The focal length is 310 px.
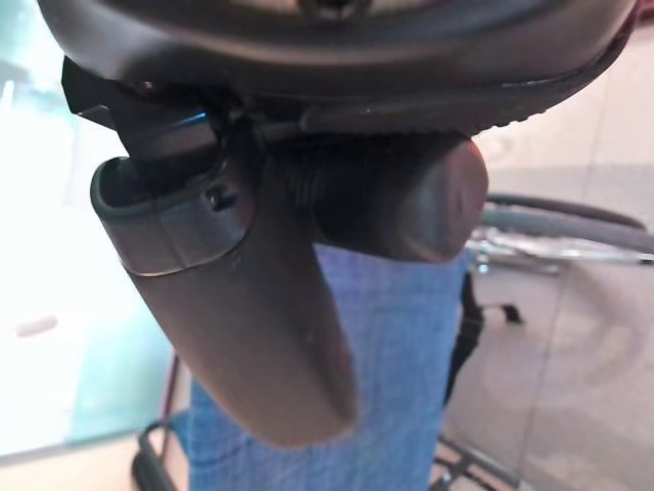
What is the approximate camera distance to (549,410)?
65.3 centimetres

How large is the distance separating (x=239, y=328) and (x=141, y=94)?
49 mm

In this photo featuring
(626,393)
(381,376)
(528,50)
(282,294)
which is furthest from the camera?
(626,393)

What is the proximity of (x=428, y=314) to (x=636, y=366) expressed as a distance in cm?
50.6

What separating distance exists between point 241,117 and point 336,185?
0.028 meters

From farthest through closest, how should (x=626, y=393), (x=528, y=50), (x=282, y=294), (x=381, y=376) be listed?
(x=626, y=393) → (x=381, y=376) → (x=282, y=294) → (x=528, y=50)

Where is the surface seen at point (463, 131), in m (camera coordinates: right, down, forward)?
(0.029, -0.026, 0.064)

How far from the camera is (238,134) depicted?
63 mm

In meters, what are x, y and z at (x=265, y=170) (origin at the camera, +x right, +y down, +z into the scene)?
(-0.013, -0.019, 0.068)

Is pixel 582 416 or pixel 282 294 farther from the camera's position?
pixel 582 416

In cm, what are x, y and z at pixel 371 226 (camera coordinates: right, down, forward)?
(1.1, -0.7, 7.5)

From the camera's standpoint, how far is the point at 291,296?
0.071m

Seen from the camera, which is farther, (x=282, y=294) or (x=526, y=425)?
(x=526, y=425)

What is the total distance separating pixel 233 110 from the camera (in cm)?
6.2

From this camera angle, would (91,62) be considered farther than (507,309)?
No

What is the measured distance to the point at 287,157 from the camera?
0.083 meters

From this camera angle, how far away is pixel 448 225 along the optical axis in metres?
0.072

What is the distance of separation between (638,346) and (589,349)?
0.075 m

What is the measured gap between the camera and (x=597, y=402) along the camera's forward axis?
0.595m

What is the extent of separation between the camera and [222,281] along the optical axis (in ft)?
0.209

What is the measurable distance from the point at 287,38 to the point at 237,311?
0.167 feet

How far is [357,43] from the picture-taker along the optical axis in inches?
1.67

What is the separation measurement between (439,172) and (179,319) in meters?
0.066
